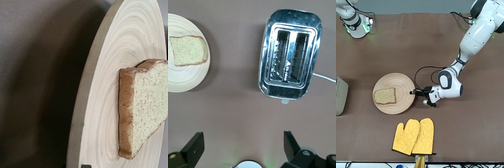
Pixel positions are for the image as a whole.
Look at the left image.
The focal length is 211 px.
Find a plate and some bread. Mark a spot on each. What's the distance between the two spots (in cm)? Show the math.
Plate: at (103, 114), depth ~ 20.9 cm
Bread: at (143, 108), depth ~ 26.0 cm
Offset across the image ~ 5.4 cm
Depth offset = 26.0 - 20.9 = 5.1 cm
Distance = sqrt(offset across the image**2 + depth offset**2) = sqrt(5.4**2 + 5.1**2) = 7.4 cm
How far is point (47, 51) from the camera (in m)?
0.156
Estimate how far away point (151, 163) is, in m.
0.361
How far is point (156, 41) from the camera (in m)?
0.301
